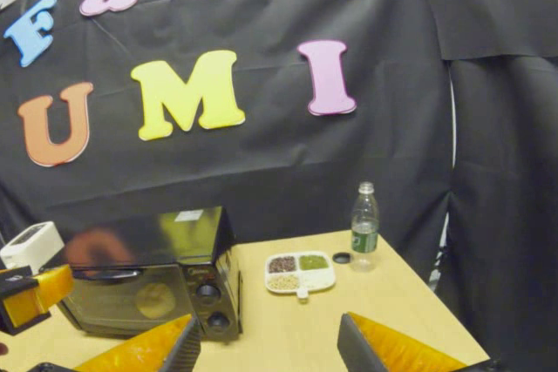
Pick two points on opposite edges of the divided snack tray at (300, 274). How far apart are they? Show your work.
Real span ~ 15.0 cm
Edges: (264, 274), (334, 274)
Span in pixels = 334 - 264 = 70 px
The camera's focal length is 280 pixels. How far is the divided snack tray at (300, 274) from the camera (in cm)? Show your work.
Depth = focal length * real span / span in pixels = 280 * 15.0 / 70 = 60.0 cm
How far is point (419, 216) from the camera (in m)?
0.907
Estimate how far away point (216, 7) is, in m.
0.687
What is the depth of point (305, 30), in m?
0.742
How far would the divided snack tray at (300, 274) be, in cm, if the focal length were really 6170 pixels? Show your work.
Depth = focal length * real span / span in pixels = 6170 * 15.0 / 70 = 1322.1 cm
